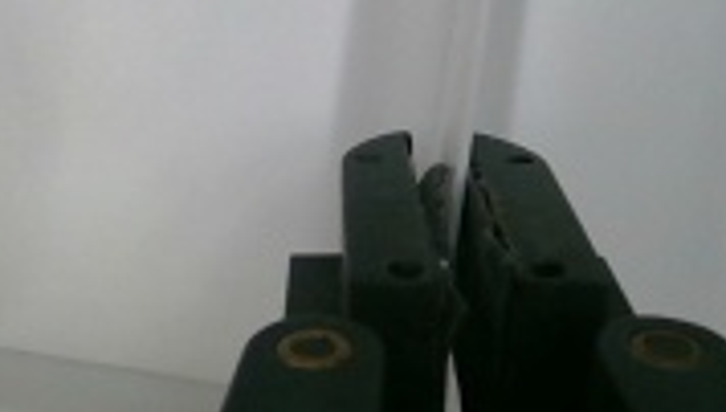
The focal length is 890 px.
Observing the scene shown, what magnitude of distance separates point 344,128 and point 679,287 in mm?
77

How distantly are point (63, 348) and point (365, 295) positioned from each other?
0.369ft

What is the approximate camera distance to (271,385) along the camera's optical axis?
0.226ft

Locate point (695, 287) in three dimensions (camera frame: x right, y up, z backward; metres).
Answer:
(0.069, -0.017, -0.186)

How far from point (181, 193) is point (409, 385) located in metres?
0.11

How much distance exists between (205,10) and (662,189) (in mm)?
103

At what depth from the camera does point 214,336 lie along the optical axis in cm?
17.6

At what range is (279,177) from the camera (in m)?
0.18

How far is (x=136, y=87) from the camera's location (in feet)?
0.60

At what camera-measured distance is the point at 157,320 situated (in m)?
0.18

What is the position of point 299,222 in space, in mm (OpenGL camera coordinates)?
(-13, -3, -183)

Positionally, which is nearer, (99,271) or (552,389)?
(552,389)

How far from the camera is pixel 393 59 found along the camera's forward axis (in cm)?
18.5

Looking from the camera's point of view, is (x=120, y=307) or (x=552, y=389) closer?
(x=552, y=389)

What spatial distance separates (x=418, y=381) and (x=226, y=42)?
0.12 meters

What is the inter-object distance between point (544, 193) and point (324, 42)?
10.0cm

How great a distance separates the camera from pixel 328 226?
0.600 feet

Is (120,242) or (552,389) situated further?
(120,242)

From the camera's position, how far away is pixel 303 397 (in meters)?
0.07

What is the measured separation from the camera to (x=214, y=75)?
185mm

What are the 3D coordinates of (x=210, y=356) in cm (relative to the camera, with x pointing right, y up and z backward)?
(-3.0, -3.0, -17.6)
